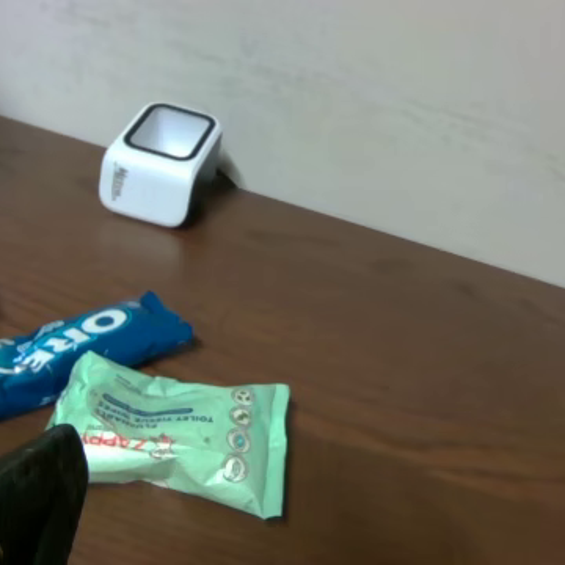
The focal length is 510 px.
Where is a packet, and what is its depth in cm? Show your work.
Position in the image: (184, 437)
Edge pixels: (54, 415), (284, 453)
Size in the image = sqrt((284 - 54)^2 + (453 - 415)^2) = 233 px
Actual size ≈ 12.0 cm
Depth = focal length * actual size / size in the image = 510 * 12.0 / 233 = 26.3 cm
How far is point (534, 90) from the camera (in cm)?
52.1
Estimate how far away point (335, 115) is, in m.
0.57
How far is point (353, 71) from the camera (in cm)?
54.2
